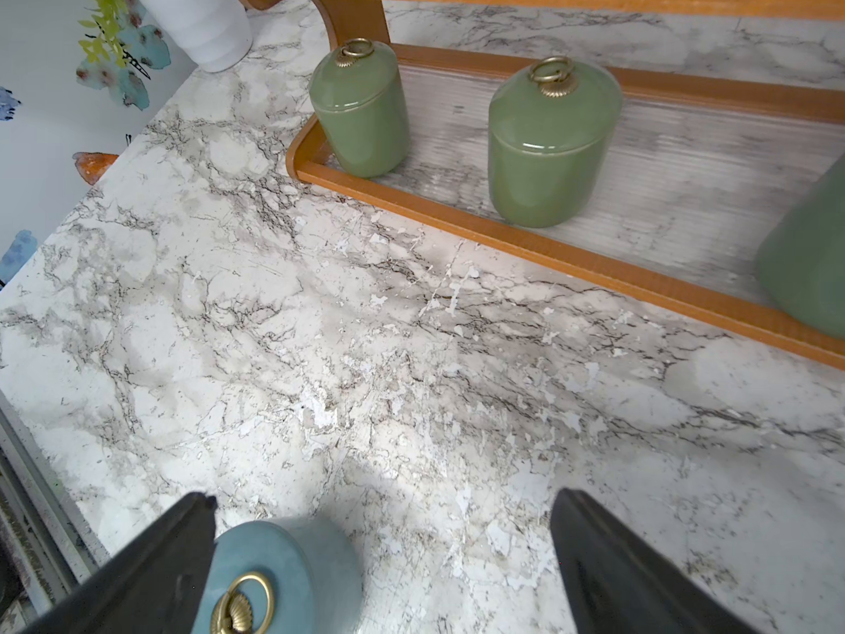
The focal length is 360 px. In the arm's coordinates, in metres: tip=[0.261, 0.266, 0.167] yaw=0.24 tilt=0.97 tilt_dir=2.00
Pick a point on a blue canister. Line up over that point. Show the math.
Blue canister: at (283, 578)
Going straight down, the gripper lands at: (448, 515)
Error right in the image ≈ -0.069 m
Error up in the image ≈ -0.025 m
Image right, in the arm's axes = (cos(yaw), sin(yaw)) = (cos(0.24), sin(0.24)) = (0.971, 0.238)
Image up, in the arm's axes = (-sin(yaw), cos(yaw)) = (-0.238, 0.971)
Move = error right · image right + error up · image up = -0.069 · (0.971, 0.238) + (-0.025) · (-0.238, 0.971) = (-0.061, -0.041) m
Goal = tip + move = (0.261, 0.266) + (-0.061, -0.041) = (0.200, 0.225) m
Distance to move = √((-0.061)² + (-0.041)²) = 0.073 m
Lined up to begin with (within 0.02 m)? 0.073 ≥ 0.02, so no
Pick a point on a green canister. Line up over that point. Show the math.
Green canister: at (556, 108)
Going straight down, the gripper lands at: (448, 515)
Error right in the image ≈ 0.087 m
Error up in the image ≈ 0.193 m
Image right, in the arm's axes = (cos(yaw), sin(yaw)) = (cos(0.24), sin(0.24)) = (0.971, 0.238)
Image up, in the arm's axes = (-sin(yaw), cos(yaw)) = (-0.238, 0.971)
Move = error right · image right + error up · image up = 0.087 · (0.971, 0.238) + 0.193 · (-0.238, 0.971) = (0.039, 0.208) m
Goal = tip + move = (0.261, 0.266) + (0.039, 0.208) = (0.300, 0.474) m
Distance to move = √(0.039² + 0.208²) = 0.212 m
Lined up to begin with (within 0.02 m)? 0.212 ≥ 0.02, so no
